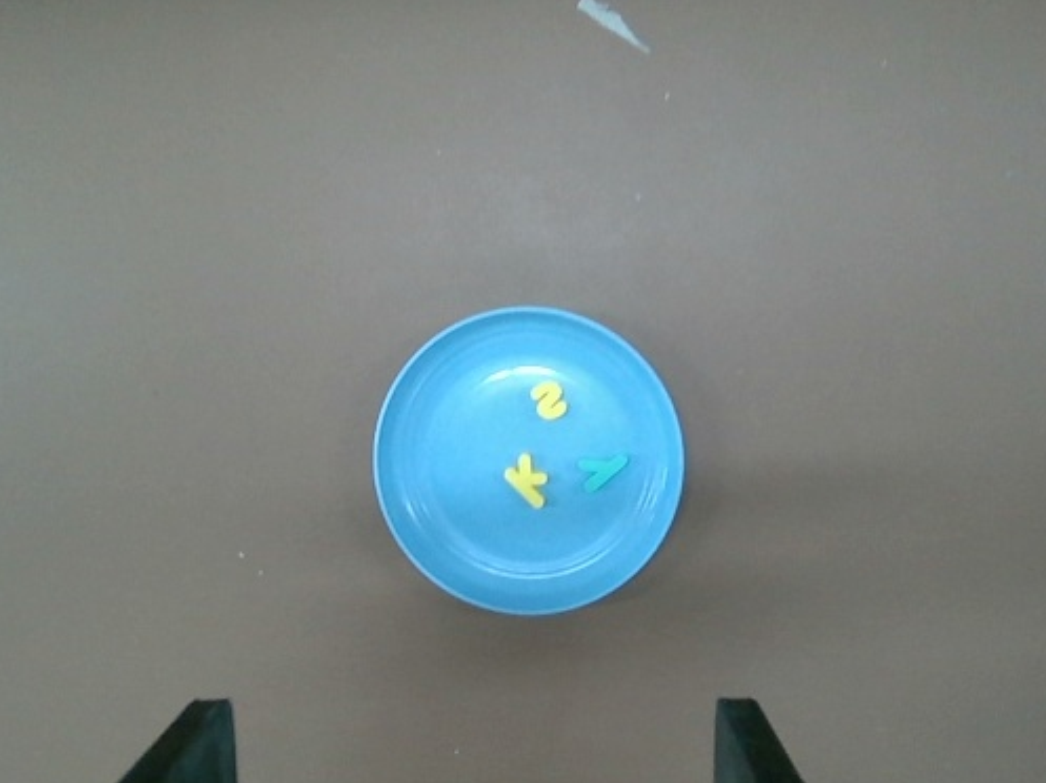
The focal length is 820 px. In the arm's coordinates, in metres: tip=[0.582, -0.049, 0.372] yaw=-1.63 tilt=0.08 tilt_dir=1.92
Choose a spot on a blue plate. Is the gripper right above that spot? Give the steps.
Blue plate: at (529, 453)
Going straight down, the gripper lands at: (556, 435)
Gap right in the image ≈ -0.018 m
Gap up in the image ≈ -0.012 m
Image right, in the arm's axes = (cos(yaw), sin(yaw)) = (cos(-1.63), sin(-1.63)) = (-0.059, -0.998)
Image up, in the arm's axes = (-sin(yaw), cos(yaw)) = (0.998, -0.059)
Move = gap right × image right + gap up × image up = -0.018 × (-0.059, -0.998) + (-0.012) × (0.998, -0.059) = (-0.011, 0.019) m
Target = tip + move = (0.582, -0.049) + (-0.011, 0.019) = (0.571, -0.030) m
Distance to move = √((-0.011)² + 0.019²) = 0.022 m
Lined up (within 0.02 m)? 0.022 ≥ 0.02, so no
